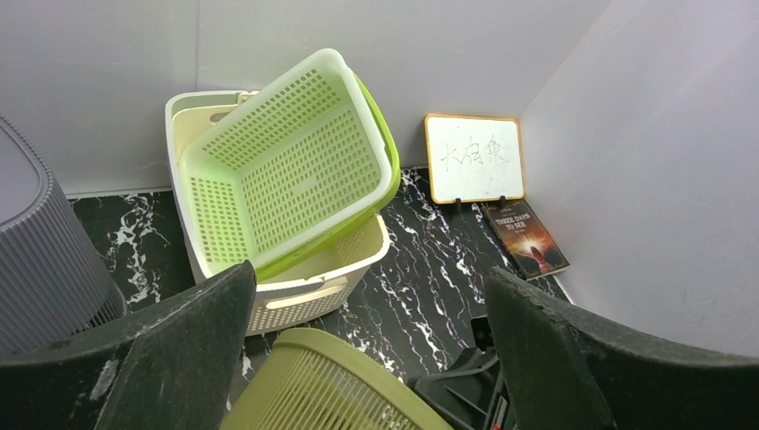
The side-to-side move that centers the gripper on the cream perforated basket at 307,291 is 8 centimeters left.
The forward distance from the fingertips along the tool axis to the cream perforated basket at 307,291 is 17 centimeters.
